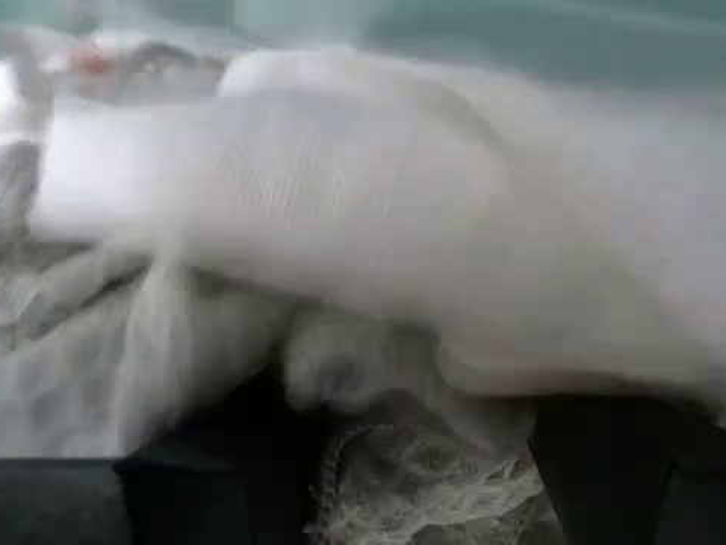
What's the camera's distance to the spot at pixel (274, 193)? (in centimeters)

7.2

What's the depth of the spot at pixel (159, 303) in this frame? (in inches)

3.0

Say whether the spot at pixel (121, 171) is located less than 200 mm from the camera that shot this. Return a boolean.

true

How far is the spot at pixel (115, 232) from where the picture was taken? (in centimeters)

7.9

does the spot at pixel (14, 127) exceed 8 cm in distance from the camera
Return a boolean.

true

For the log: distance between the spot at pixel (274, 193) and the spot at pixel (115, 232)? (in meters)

0.028

